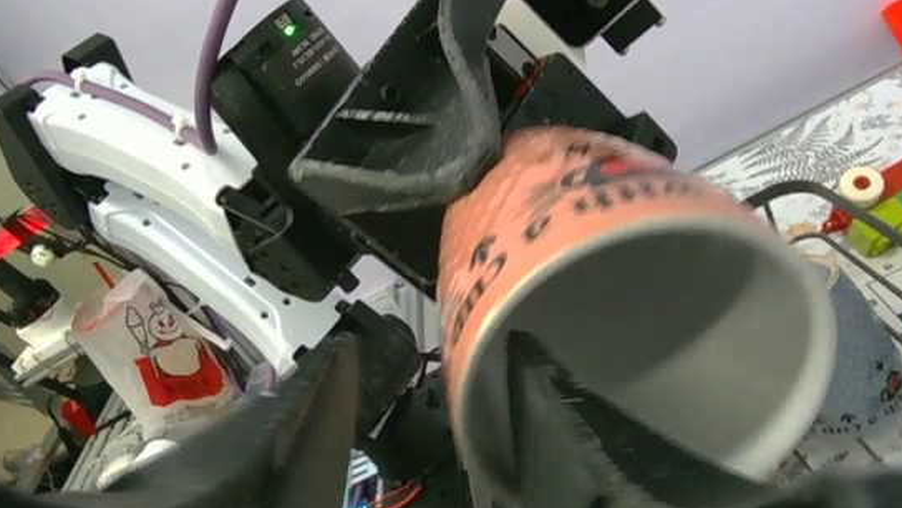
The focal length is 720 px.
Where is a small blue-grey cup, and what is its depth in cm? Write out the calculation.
Pixel: (869, 385)
Edges: (861, 290), (862, 432)
Apparent size = sqrt((862 - 861)**2 + (432 - 290)**2) = 142 px
Real size ~ 7.6 cm
Depth = focal length * real size / apparent size = 720 * 7.6 / 142 = 38.5 cm
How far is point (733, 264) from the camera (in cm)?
12.7
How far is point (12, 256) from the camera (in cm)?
131.6
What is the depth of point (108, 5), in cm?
70.1
